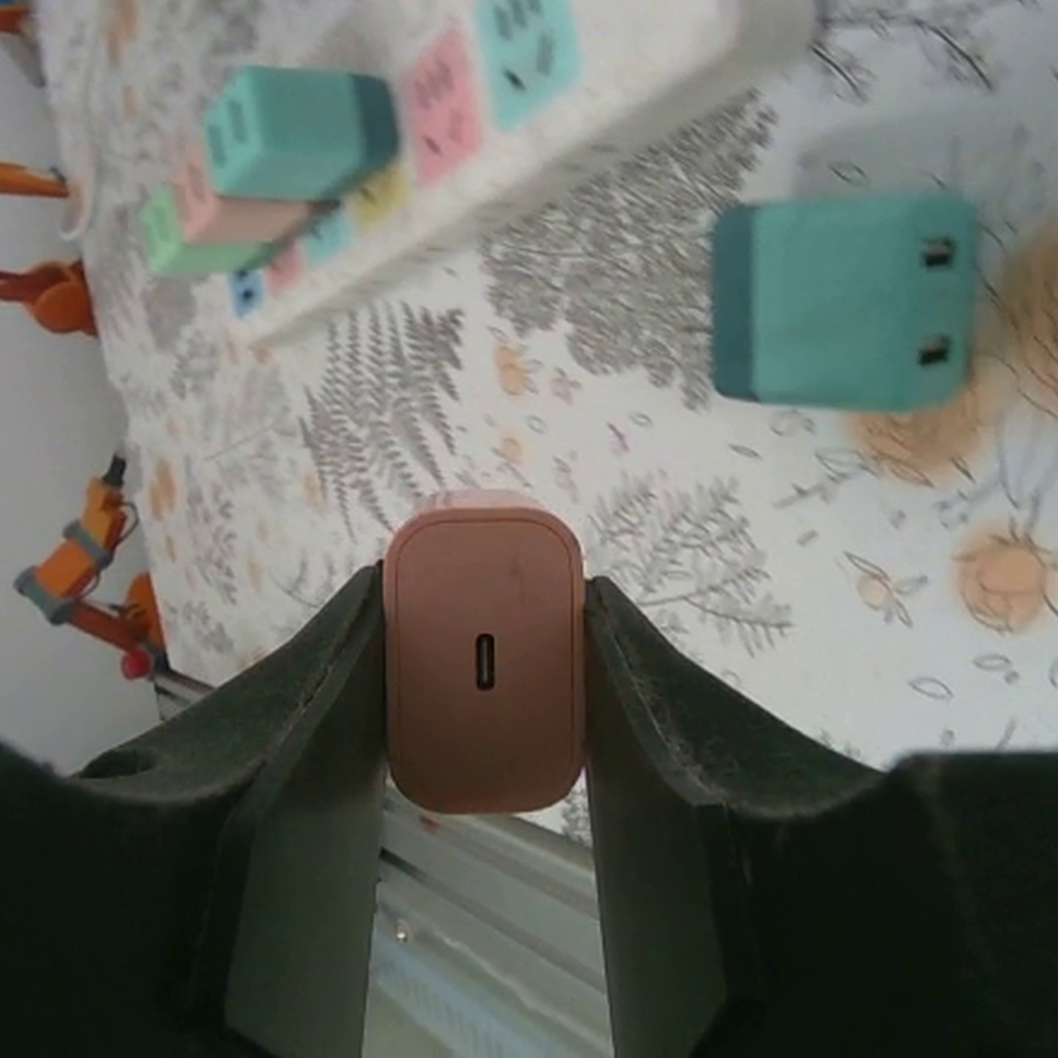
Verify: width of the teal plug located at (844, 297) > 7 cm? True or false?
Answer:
False.
